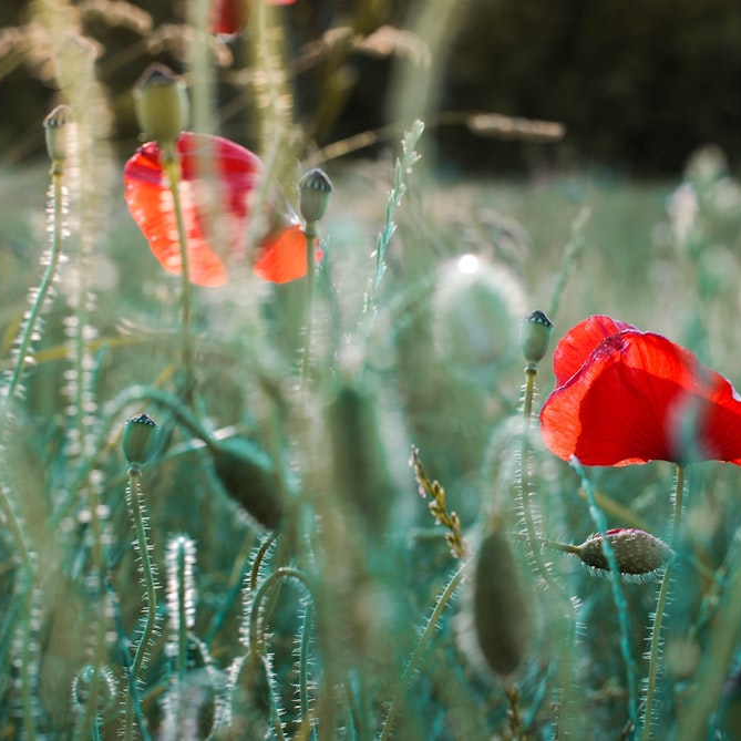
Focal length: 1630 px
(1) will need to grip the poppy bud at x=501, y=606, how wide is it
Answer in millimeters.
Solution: 9
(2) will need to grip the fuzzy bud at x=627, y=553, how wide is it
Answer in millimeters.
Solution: 9
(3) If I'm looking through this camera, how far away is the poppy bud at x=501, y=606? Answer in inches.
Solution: 10.8
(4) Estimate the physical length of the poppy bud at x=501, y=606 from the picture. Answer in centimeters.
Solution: 2.5
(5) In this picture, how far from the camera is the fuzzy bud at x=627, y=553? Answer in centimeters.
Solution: 31.2
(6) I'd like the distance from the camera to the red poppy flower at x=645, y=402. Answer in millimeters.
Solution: 340
